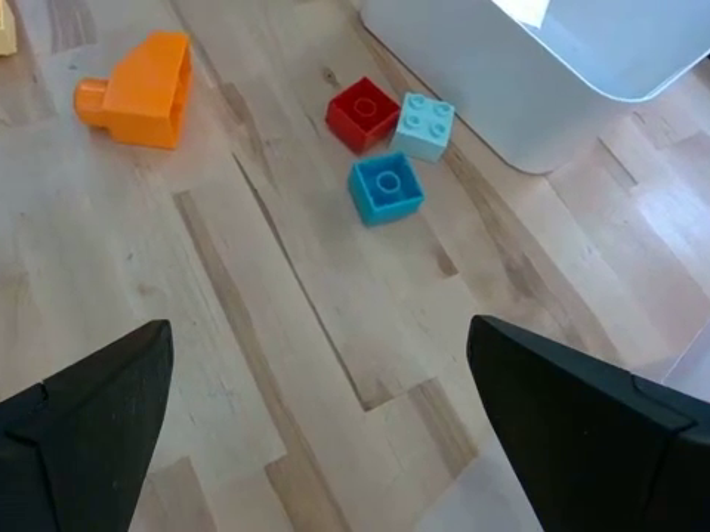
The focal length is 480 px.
The gripper is lined up with the red block at [363, 108] once it moves 0.036 m right and 0.041 m up.
The lateral shift required before the jaws line up with the light blue block at [385, 186] is 0.046 m right.
Depth-wise, along the approach, the red block at [363, 108] lies in front of the fingers by 0.211 m.
